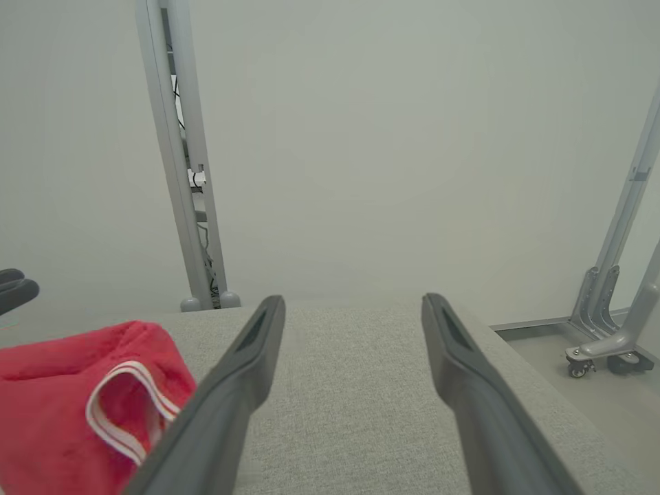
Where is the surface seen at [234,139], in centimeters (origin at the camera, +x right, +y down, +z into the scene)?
(-17.3, -19.8, 62.9)

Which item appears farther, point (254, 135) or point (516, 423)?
point (254, 135)

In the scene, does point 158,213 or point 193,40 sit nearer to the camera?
point 193,40

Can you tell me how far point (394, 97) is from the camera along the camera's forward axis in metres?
0.65

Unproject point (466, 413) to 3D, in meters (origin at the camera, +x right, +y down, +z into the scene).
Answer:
(0.029, 0.035, 0.070)

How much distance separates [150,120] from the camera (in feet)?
1.92

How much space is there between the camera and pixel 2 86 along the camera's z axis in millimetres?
522

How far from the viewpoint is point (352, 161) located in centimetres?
68.3

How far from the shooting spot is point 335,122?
2.125 ft

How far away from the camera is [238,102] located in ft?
1.99

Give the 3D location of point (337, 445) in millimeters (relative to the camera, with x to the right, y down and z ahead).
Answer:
(6, 141, 241)

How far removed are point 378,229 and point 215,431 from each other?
0.70m

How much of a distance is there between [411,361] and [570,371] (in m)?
0.80

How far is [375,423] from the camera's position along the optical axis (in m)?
0.26

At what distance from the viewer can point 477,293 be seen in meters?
0.87

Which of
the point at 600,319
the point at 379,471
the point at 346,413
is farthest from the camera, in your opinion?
the point at 600,319

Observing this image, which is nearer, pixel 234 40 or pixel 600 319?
pixel 234 40

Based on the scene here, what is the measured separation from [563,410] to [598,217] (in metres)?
0.81

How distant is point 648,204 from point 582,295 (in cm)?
29.6

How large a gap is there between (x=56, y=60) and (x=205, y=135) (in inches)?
9.32

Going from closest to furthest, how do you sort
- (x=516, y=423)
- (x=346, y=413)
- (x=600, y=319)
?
(x=516, y=423)
(x=346, y=413)
(x=600, y=319)

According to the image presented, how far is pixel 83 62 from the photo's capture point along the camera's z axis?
53.6cm

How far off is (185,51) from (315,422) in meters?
0.59
